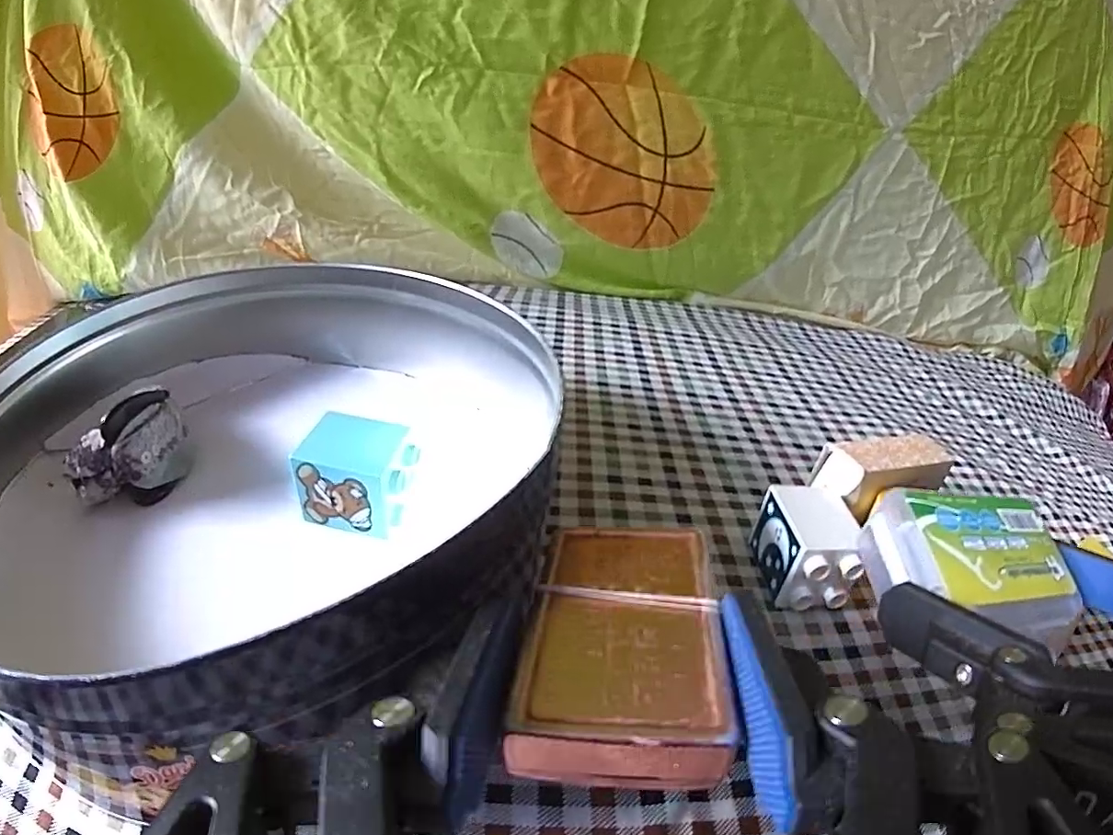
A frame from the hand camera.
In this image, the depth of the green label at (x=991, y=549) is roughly 14.6 centimetres.
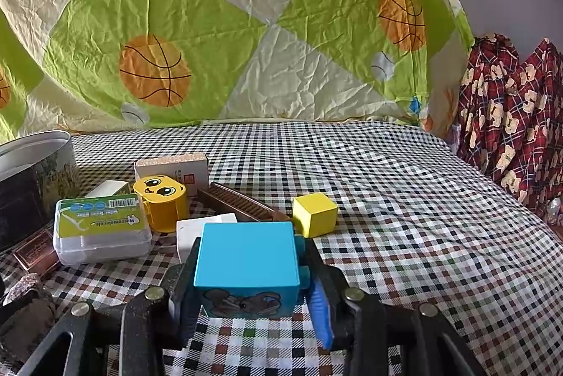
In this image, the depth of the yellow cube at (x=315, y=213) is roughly 19.5 centimetres.
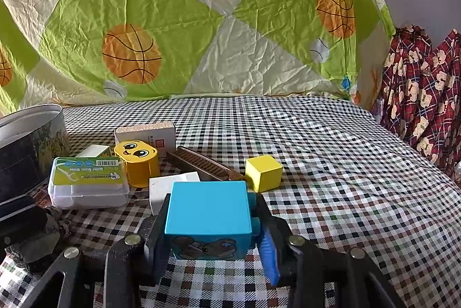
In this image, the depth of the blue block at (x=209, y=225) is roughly 8.6 centimetres.
